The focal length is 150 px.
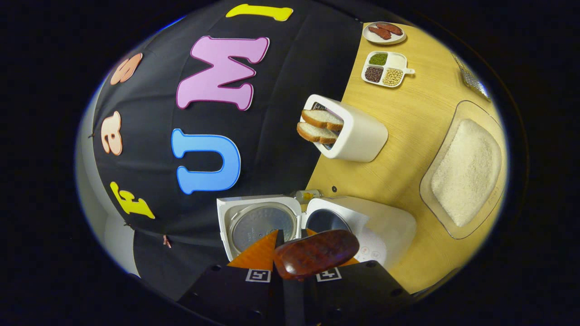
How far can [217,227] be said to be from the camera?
0.686 metres

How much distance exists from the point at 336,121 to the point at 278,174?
43.6 cm

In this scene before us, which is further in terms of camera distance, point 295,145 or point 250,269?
point 295,145

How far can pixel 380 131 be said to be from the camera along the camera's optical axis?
28.8 centimetres

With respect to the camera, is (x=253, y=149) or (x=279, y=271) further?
(x=253, y=149)

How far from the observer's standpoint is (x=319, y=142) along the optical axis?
0.354 metres

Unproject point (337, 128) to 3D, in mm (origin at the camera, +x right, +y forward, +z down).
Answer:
(99, 288, -91)

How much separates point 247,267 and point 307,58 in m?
0.669

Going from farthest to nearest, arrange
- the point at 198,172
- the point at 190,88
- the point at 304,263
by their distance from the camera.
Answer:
the point at 198,172, the point at 190,88, the point at 304,263

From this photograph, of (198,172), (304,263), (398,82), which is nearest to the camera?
(304,263)

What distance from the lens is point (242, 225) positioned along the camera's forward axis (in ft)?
1.057

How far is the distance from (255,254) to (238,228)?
0.274 metres

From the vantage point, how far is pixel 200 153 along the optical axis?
1.658 ft

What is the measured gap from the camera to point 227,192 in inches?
24.65

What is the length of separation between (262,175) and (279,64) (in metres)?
0.534

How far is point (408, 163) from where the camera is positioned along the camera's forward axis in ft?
0.876

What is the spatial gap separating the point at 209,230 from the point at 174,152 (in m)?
0.535

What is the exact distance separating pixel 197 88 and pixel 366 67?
0.593m

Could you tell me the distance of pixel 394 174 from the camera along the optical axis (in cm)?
30.7

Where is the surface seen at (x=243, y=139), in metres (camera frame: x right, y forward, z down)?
(-0.186, 0.539, -0.118)

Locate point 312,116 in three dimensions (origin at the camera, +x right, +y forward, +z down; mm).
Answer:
(47, 303, -126)

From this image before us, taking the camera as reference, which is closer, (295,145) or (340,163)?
(340,163)

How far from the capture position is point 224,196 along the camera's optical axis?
63.0 cm
